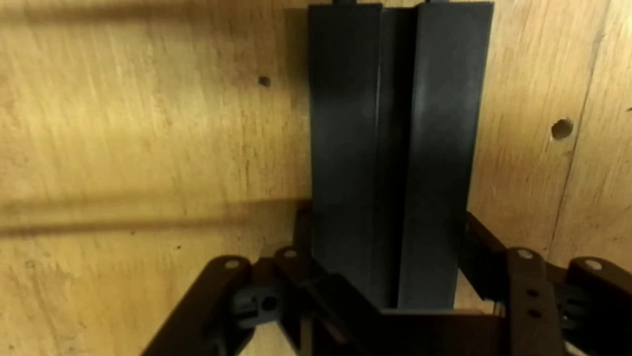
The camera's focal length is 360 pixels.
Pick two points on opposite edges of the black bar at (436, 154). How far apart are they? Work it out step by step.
Real size: about 2.5 cm
Endpoints: (408, 152), (472, 157)
Size in pixels = sqrt((472 - 408)^2 + (157 - 152)^2) = 64 px
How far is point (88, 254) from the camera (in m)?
0.16
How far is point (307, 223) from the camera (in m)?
0.15
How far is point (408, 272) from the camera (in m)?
0.16
